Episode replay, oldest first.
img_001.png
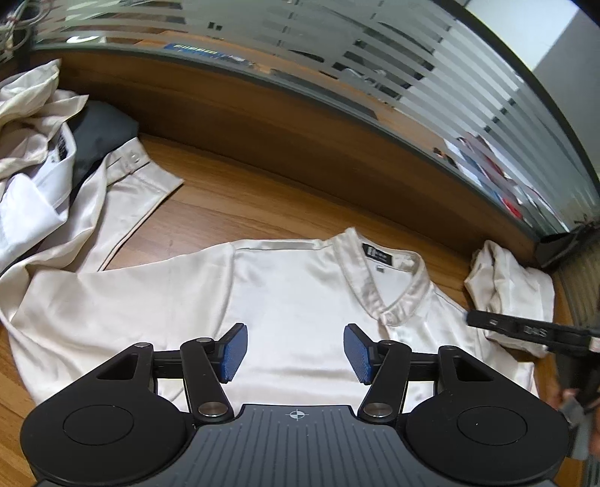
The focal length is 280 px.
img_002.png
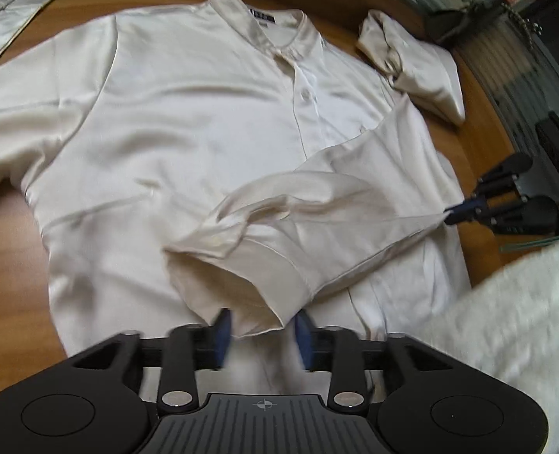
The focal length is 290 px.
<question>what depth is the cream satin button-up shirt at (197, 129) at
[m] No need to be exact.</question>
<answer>Approx. 0.21 meters.</answer>
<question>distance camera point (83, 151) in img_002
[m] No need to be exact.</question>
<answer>Approx. 0.16 meters.</answer>
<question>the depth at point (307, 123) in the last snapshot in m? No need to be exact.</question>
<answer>Approx. 0.28 meters.</answer>
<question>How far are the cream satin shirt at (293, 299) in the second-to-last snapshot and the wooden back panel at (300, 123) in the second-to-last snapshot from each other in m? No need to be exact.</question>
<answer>Approx. 0.21 meters.</answer>
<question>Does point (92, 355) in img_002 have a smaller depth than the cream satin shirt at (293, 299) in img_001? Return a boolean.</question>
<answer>True</answer>
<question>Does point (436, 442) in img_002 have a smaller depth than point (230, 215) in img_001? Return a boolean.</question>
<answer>True</answer>
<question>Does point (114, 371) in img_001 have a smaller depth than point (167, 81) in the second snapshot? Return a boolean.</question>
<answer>True</answer>
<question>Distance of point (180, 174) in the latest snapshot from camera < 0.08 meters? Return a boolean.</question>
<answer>False</answer>
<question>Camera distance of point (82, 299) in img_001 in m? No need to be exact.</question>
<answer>Approx. 0.20 meters.</answer>
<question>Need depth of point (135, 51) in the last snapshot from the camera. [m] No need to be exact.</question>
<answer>Approx. 0.21 meters.</answer>
